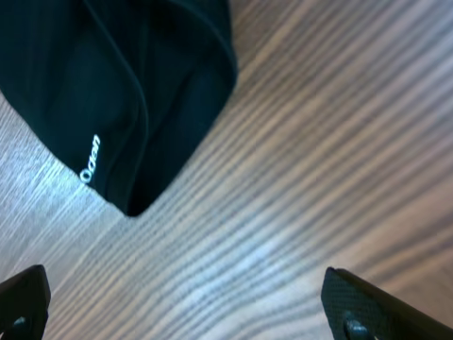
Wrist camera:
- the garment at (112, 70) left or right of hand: left
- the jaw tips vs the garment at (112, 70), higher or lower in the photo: lower
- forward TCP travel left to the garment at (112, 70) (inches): 3.4
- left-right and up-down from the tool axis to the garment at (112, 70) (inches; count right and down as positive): (-1.6, -2.1)
